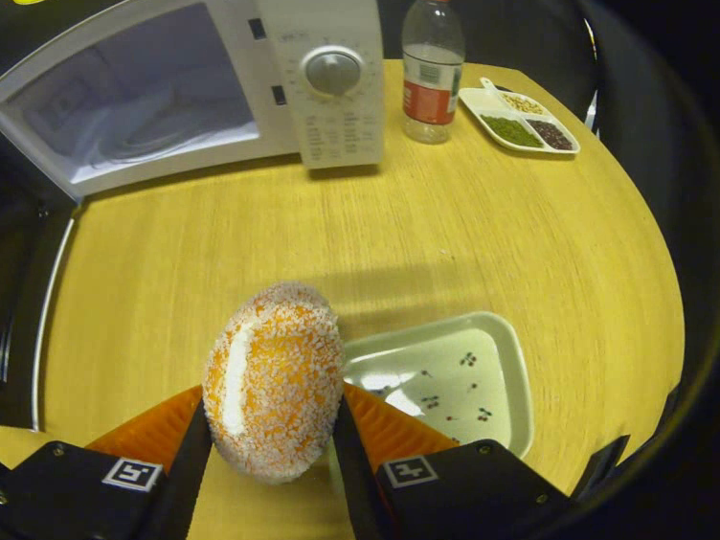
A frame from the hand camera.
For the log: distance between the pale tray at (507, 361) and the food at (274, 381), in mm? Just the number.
188

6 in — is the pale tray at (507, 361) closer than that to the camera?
nope

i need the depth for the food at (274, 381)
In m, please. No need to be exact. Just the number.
0.10

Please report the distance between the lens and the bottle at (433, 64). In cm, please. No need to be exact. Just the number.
23

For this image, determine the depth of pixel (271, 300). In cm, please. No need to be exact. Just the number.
12

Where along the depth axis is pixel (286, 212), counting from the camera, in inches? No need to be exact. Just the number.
11

